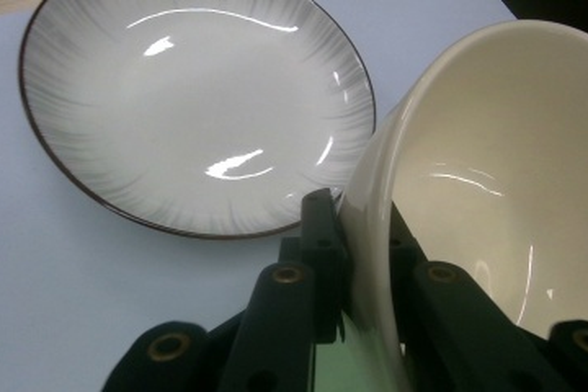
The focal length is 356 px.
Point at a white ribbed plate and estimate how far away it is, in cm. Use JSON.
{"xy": [193, 115], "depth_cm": 20.1}
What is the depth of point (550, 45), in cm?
8.9
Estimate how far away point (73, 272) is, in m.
0.161
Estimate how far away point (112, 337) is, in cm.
15.8
